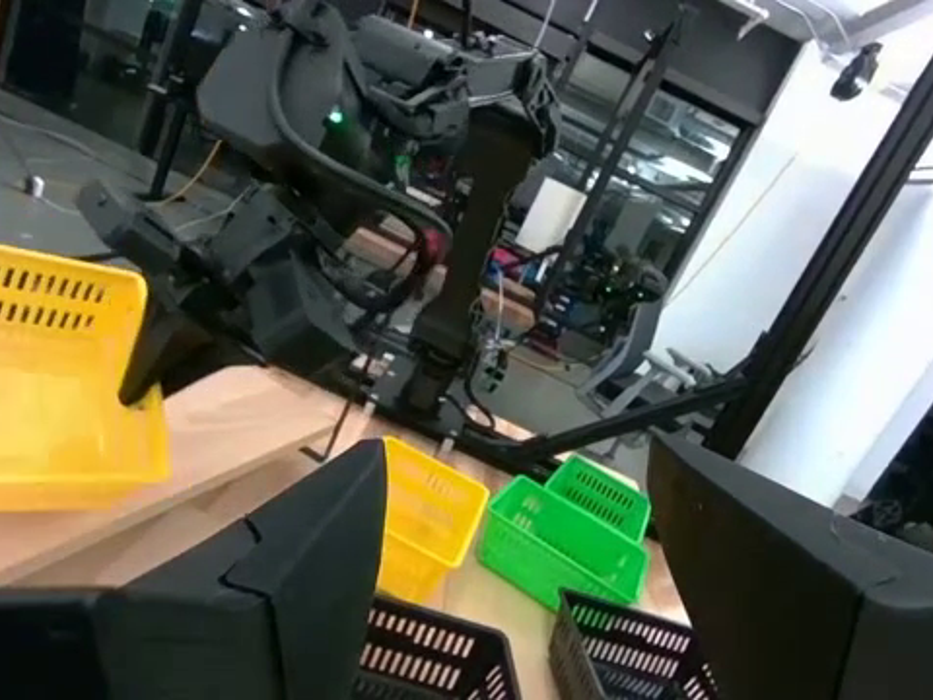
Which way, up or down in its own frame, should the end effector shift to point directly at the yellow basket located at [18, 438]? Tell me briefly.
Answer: Go down.
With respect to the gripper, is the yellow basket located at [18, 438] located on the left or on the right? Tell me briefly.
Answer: For the yellow basket located at [18, 438], it's left.
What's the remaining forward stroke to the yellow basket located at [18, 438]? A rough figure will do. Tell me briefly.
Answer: Still 20 centimeters.
